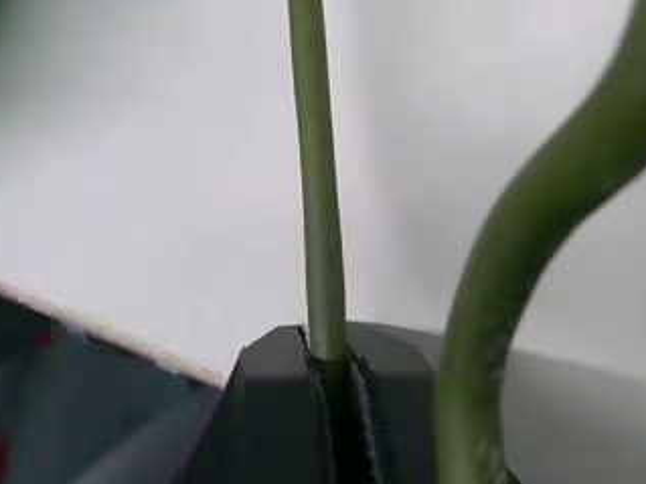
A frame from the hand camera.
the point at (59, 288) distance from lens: 12.8 cm
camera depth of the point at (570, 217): 5.4 cm
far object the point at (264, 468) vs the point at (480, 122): The point at (480, 122)
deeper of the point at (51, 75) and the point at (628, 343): The point at (51, 75)
